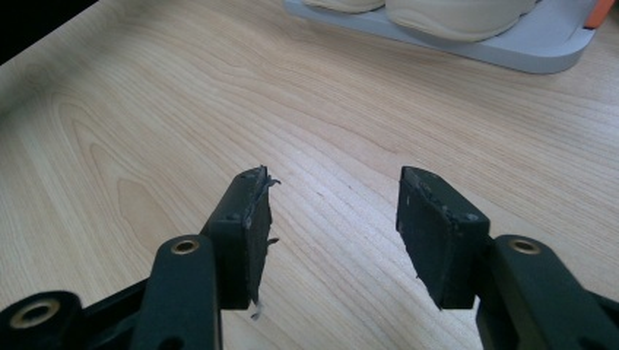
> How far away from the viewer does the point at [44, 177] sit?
Somewhere near 253 mm.
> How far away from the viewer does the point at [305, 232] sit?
Somewhere near 172 mm.
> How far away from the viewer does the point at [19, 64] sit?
Somewhere near 377 mm.
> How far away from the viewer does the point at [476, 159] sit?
Somewhere near 171 mm.
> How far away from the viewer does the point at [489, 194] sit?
Somewhere near 159 mm.
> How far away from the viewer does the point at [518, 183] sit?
Somewhere near 158 mm.
